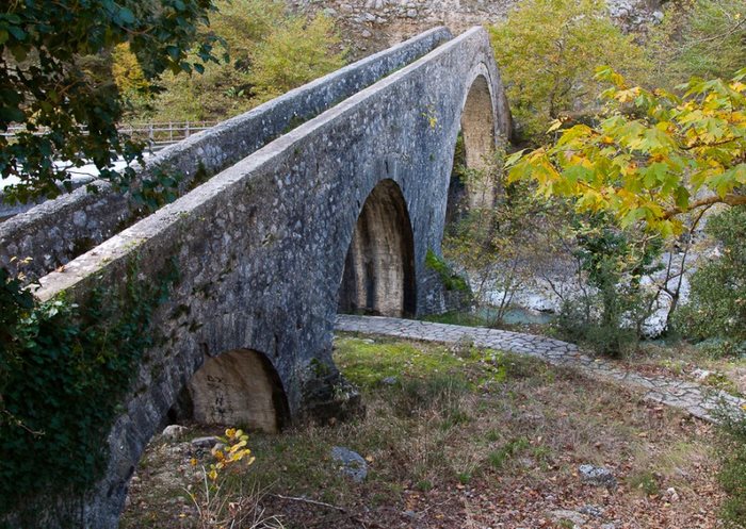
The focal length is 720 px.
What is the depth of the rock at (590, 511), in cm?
616.8
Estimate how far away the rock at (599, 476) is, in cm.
671.1
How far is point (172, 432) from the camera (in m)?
6.75
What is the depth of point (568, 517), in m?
6.00
